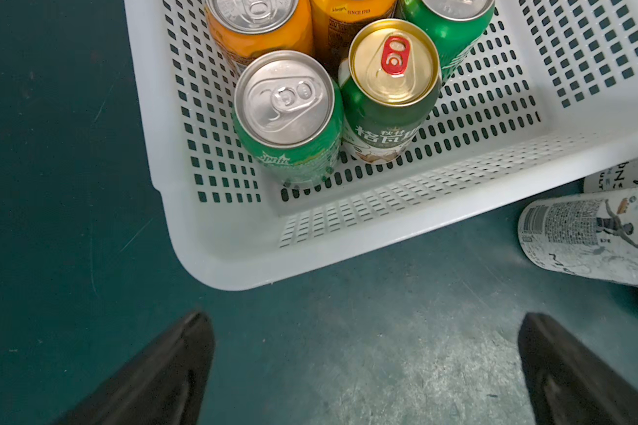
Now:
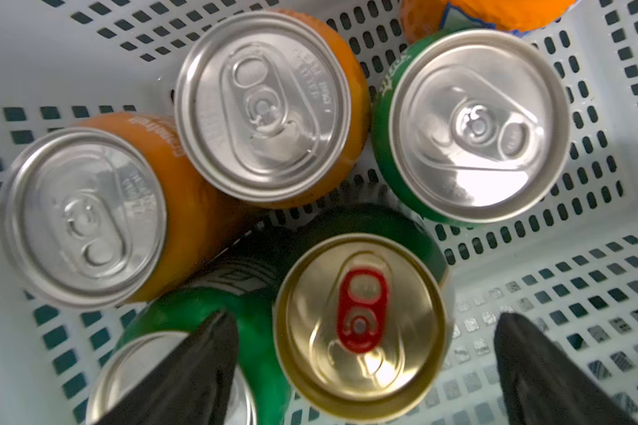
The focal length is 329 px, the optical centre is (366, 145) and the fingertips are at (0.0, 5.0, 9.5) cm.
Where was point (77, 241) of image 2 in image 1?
[248, 0]
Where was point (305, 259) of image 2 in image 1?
[368, 28]
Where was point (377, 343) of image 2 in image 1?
[402, 72]
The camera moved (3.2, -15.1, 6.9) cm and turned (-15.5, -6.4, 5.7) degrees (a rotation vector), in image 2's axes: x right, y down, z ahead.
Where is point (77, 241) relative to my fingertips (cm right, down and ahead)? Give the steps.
Match in image 1: (248, 0)
Lens distortion: small
With the camera's turn undone = (248, 0) rotated by (15.5, 6.4, -5.7) degrees = (252, -102)
Shift in y = -102 - 241 = -343 px
Pixels from centre = -102 - 145 = -247 px
Depth = (focal length × move down - pixels from centre × move ahead) / shift = (329 × (-15.1) - (-247) × 6.9) / (-343) = (-4967.9 - (-1704.3)) / (-343) = -3263.6 / (-343) = 9.5 cm
Right of the camera ≈ -8.4 cm
Down from the camera ≈ 2.6 cm
From the fingertips = (right, down, depth) - fingertips = (-8.4, 2.6, 9.5) - (0.0, 5.0, 9.5) = (-8.4, -2.4, 0.0) cm
Between the fingers? no
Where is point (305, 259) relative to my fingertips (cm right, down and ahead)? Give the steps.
Match in image 1: (368, 28)
Lens distortion: small
With the camera's turn undone = (368, 28) rotated by (15.5, 6.4, -5.7) degrees = (390, -88)
Shift in y = -88 - 259 = -347 px
Pixels from centre = -88 - 145 = -233 px
Depth = (focal length × move down - pixels from centre × move ahead) / shift = (329 × (-15.1) - (-233) × 6.9) / (-347) = (-4967.9 - (-1607.7)) / (-347) = -3360.2 / (-347) = 9.7 cm
Right of the camera ≈ -1.8 cm
Down from the camera ≈ 3.1 cm
From the fingertips = (right, down, depth) - fingertips = (-1.8, 3.1, 9.7) - (0.0, 5.0, 9.5) = (-1.8, -1.9, 0.2) cm
Between the fingers? maybe
